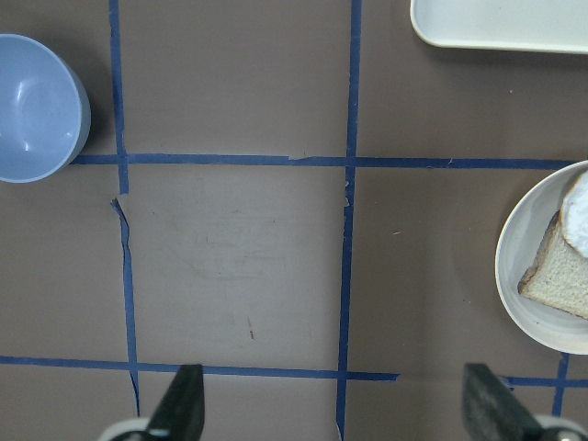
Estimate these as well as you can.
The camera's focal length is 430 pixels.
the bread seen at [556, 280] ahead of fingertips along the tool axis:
27.1 centimetres
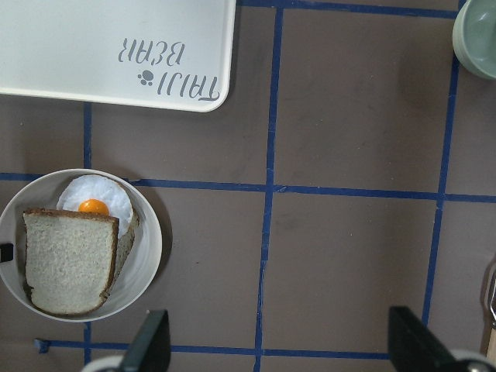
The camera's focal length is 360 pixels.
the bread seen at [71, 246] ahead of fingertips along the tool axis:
29.3 centimetres
